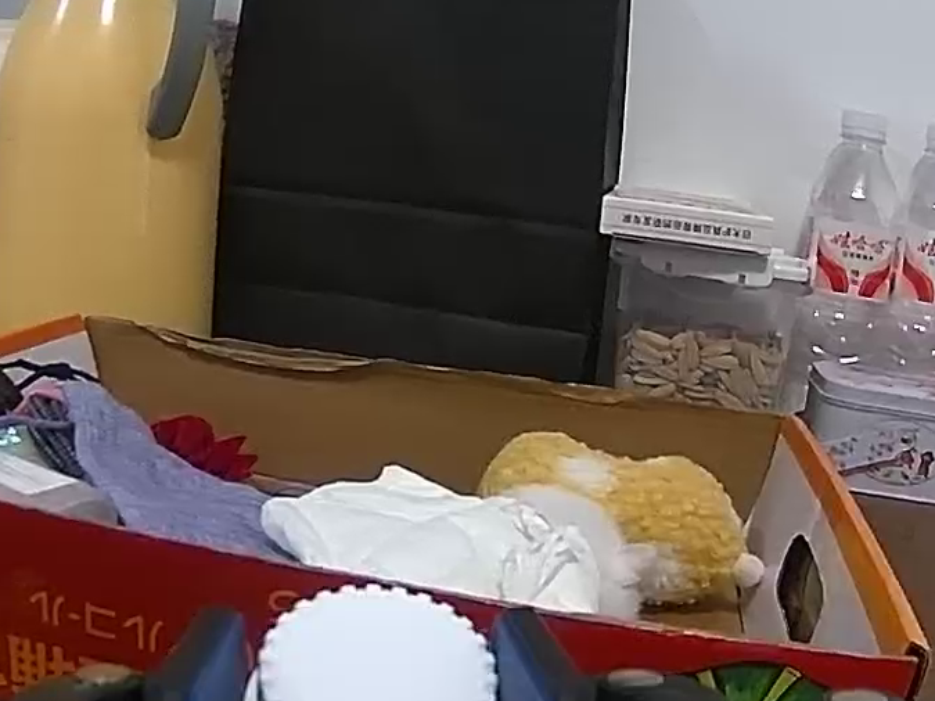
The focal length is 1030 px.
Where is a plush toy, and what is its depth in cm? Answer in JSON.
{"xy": [647, 554], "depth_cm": 30.8}
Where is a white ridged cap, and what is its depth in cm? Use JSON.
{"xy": [370, 698], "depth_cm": 13.6}
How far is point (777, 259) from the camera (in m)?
0.545
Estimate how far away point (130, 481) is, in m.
0.311
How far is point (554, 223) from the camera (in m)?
0.600
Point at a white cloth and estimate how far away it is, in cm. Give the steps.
Location: (394, 529)
Edges: (265, 504), (592, 556)
Size in pixels = sqrt((592 - 265)^2 + (556 - 504)^2) = 331 px
Physical size ≈ 9.9 cm
Distance = focal length * physical size / size in pixels = 1030 * 9.9 / 331 = 30.8 cm
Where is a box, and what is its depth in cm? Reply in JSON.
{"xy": [2, 599], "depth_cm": 24.5}
